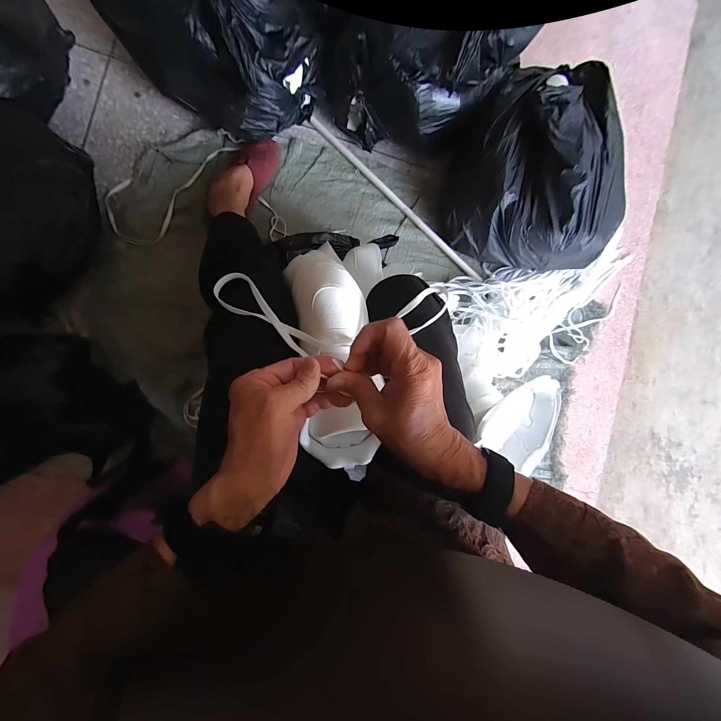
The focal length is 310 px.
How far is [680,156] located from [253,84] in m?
1.236

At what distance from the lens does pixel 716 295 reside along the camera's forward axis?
0.974 metres

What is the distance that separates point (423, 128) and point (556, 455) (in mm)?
908

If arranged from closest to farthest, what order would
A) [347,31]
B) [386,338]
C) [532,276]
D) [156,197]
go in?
[386,338], [347,31], [156,197], [532,276]

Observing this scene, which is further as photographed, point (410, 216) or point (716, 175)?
point (716, 175)

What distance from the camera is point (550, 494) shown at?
0.863 ft

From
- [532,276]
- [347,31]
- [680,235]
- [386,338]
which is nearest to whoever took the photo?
[386,338]

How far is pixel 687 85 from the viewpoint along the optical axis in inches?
37.61

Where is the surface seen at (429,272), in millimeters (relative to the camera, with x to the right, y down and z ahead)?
(185, -236, 830)

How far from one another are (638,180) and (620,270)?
0.272 m

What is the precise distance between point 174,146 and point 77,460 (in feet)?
2.599

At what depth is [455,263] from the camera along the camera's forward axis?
0.835 metres

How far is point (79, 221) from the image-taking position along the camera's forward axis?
25.60 inches

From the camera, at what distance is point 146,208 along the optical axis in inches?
28.72

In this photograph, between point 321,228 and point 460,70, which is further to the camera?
point 321,228

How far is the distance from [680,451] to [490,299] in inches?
32.57

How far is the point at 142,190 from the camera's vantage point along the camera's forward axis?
0.743 m

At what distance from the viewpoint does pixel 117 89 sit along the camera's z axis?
2.497 feet

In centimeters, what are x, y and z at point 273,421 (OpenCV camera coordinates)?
(-6.2, 4.4, 22.1)

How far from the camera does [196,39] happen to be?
53.3cm

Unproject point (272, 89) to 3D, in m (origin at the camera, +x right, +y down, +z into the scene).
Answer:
(-0.177, -0.541, 0.617)

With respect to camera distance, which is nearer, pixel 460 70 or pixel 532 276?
pixel 460 70

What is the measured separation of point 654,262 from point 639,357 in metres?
0.300
